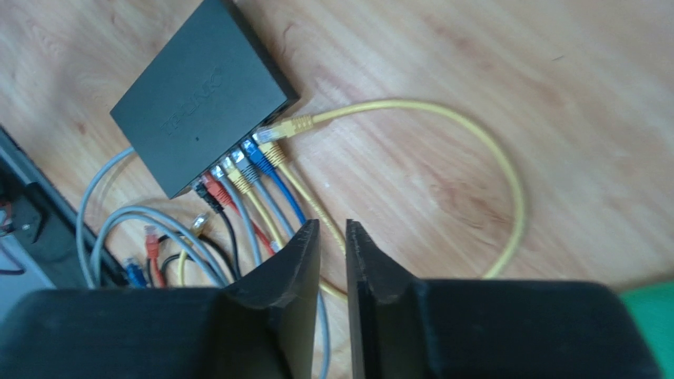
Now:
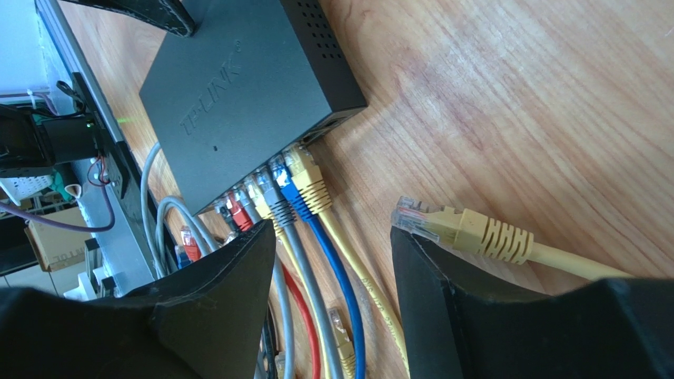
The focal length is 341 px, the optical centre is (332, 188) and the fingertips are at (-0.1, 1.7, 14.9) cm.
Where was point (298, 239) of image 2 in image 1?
[264, 186]
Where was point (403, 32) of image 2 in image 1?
[316, 57]
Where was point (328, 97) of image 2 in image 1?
[283, 91]
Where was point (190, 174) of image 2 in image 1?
[169, 163]
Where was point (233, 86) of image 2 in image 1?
[214, 94]
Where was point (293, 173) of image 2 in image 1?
[259, 144]
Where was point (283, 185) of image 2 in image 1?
[251, 153]
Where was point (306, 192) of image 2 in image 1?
[269, 153]
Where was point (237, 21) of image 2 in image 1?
[212, 55]
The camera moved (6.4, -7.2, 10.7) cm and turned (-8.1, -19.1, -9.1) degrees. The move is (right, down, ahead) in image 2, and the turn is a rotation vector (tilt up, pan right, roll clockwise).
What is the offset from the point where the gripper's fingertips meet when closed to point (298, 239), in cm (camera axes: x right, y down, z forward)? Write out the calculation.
Same point in image 1: (264, 186)
Lens distortion: small
With the camera's turn undone = (264, 186) rotated by (8.1, 19.1, 9.1) degrees = (384, 136)
Parallax in y = 136 - 239 = -103 px
Pixels from centre = 136 - 188 = -52 px
Depth = (focal length * move down - pixels from centre * move ahead) / parallax = (341 * (-7.2) - (-52) * 10.7) / (-103) = (-2455.2 - (-556.4)) / (-103) = -1898.8 / (-103) = 18.4 cm
Right of the camera = (x - centre x) * depth / focal length = (298 - 332) * 18.4 / 341 = -1.8 cm
Down from the camera = (y - centre y) * depth / focal length = (239 - 188) * 18.4 / 341 = 2.8 cm
Offset = (right, down, depth) - fingertips = (-1.8, 2.8, 18.4) - (-0.1, 1.7, 14.9) = (-1.7, 1.1, 3.5) cm
Between the fingers? no
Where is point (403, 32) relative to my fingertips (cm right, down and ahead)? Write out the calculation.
Same point in image 1: (316, 57)
Lens distortion: small
With the camera's turn undone = (316, 57) rotated by (8.1, 19.1, 9.1) degrees = (464, -2)
Parallax in x = 464 - 403 = 61 px
Pixels from centre = 464 - 332 = 132 px
Depth = (focal length * move right - pixels from centre * move ahead) / parallax = (341 * 6.4 - 132 * 10.7) / 61 = (2182.4 - 1412.4) / 61 = 770 / 61 = 12.6 cm
Right of the camera = (x - centre x) * depth / focal length = (403 - 332) * 12.6 / 341 = 2.6 cm
Down from the camera = (y - centre y) * depth / focal length = (32 - 188) * 12.6 / 341 = -5.8 cm
Offset = (right, down, depth) - fingertips = (2.6, -5.8, 12.6) - (-0.1, 1.7, 14.9) = (2.7, -7.5, -2.3) cm
Between the fingers? no
